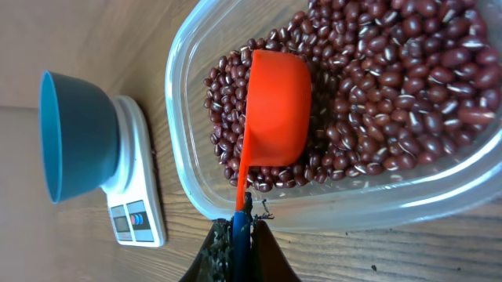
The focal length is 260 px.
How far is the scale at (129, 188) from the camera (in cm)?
35.9
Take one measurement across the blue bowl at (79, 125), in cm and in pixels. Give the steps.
Physical span ~ 13.7 cm
Edge pixels: (75, 78), (84, 192)
Span in pixels = sqrt((84 - 75)**2 + (192 - 78)**2) = 114 px
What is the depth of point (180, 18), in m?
0.291
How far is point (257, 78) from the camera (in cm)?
11.3
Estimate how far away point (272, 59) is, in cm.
11.7
